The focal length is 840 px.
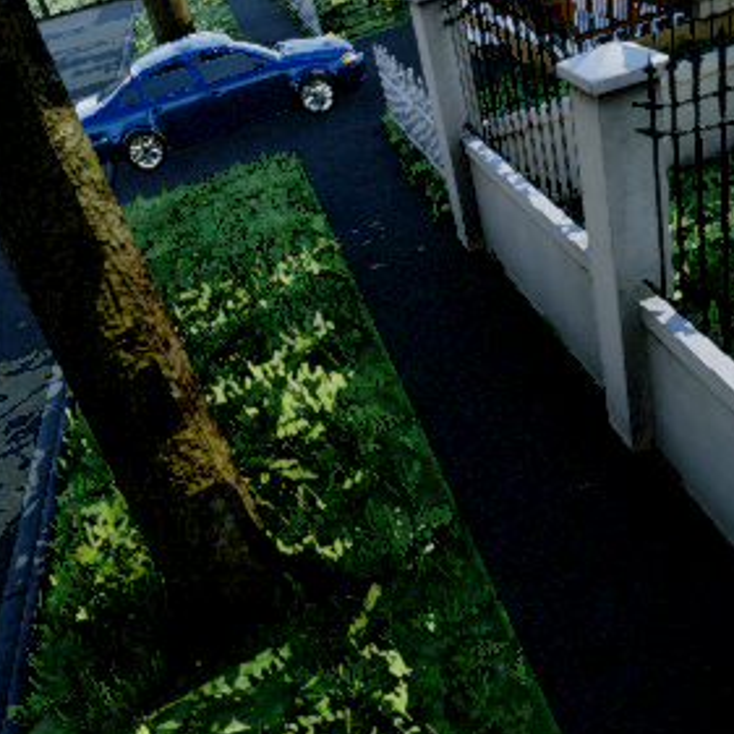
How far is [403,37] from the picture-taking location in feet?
51.1

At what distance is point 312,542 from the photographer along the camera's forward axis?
5.40 metres

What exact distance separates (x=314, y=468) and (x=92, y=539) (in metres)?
1.60

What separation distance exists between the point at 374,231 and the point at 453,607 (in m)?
5.16

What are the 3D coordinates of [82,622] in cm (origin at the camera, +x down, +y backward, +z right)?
(157, -539, -175)

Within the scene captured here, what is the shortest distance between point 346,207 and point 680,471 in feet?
19.0

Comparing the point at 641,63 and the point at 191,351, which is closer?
the point at 641,63

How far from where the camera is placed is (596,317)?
5109mm

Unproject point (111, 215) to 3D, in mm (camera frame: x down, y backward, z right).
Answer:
(-706, -3896, -1165)

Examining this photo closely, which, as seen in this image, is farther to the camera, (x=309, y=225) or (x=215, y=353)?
(x=309, y=225)

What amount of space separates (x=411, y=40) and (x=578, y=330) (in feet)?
36.0

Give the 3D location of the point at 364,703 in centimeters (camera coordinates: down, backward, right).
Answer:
(173, -440, 0)

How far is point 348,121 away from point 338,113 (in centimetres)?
54

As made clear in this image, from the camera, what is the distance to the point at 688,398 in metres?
4.46

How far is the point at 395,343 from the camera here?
706 centimetres

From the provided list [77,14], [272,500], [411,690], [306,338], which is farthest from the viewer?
[77,14]

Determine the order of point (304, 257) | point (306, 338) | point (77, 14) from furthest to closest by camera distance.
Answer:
point (77, 14)
point (304, 257)
point (306, 338)

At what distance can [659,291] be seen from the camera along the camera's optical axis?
4471mm

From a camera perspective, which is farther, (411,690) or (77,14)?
(77,14)

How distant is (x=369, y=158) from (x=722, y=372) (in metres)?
7.64

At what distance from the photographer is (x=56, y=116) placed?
362 centimetres

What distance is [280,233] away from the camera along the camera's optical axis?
9458mm

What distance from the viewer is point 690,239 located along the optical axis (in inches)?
280
